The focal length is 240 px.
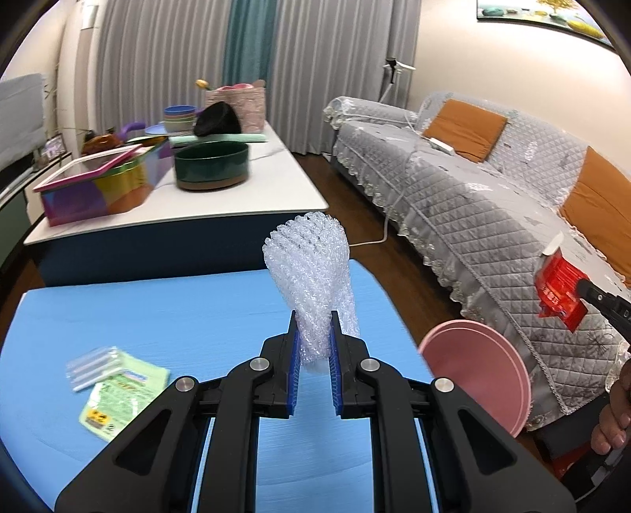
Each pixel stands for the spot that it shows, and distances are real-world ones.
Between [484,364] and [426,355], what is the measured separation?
146 mm

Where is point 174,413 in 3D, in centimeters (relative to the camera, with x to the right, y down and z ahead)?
(-3.9, 4.3, 4.8)

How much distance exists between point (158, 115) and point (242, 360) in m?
2.15

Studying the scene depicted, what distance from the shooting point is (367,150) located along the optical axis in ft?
3.87

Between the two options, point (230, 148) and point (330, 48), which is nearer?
point (230, 148)

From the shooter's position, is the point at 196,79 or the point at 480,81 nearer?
the point at 480,81

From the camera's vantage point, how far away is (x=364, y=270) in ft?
1.32

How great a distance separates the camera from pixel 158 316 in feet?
0.89

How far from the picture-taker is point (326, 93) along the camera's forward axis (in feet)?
5.79

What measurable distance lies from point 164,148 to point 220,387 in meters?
0.50

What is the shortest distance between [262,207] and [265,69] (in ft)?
6.19

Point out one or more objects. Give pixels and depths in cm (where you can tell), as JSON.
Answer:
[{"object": "blue bench", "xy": [157, 307], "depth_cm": 28.2}, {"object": "green packet", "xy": [122, 390]}]

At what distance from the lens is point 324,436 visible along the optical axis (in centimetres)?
19.2

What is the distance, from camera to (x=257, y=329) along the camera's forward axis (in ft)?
0.94

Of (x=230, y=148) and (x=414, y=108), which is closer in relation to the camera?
(x=230, y=148)

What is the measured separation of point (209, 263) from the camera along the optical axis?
0.34 meters

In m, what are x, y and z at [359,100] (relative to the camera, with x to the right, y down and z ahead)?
(0.309, -1.121, 1.455)

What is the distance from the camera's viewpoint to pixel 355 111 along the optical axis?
4.751 feet
